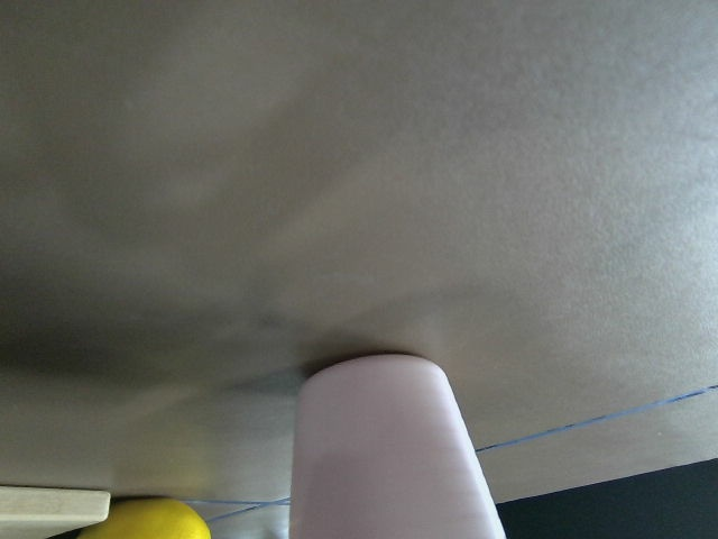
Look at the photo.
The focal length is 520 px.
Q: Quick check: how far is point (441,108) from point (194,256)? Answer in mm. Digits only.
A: 65
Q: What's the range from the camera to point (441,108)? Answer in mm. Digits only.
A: 91
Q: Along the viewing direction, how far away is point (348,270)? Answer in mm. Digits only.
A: 133
